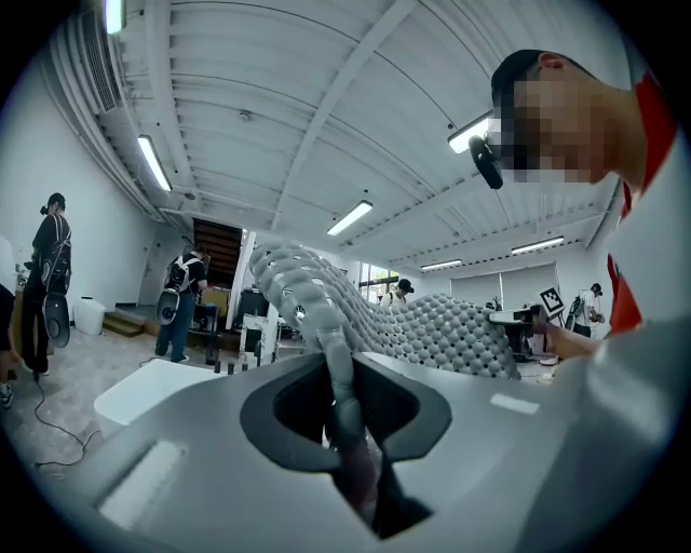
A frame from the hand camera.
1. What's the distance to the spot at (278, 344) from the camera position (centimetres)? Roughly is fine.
369 cm, roughly.
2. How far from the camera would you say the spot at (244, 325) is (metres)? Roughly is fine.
2.95 m from the camera.
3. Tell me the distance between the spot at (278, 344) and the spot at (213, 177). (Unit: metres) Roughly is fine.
Roughly 3.96 m in a straight line.
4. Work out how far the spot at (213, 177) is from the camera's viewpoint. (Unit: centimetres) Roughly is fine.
It's about 242 cm away.
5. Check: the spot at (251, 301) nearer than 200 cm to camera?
No.
